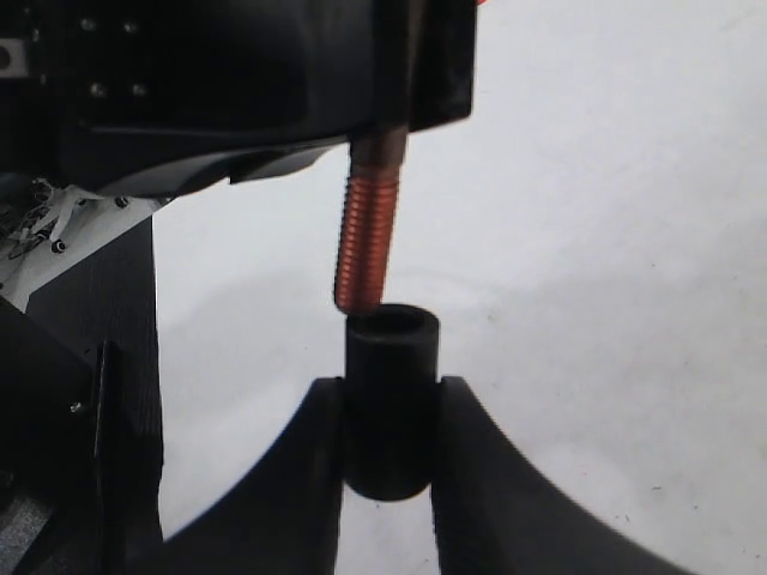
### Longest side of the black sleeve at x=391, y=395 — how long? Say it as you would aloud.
Thirty-six millimetres

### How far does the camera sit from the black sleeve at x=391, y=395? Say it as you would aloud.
One hundred two millimetres

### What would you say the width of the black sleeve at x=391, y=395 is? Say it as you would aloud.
Seventeen millimetres

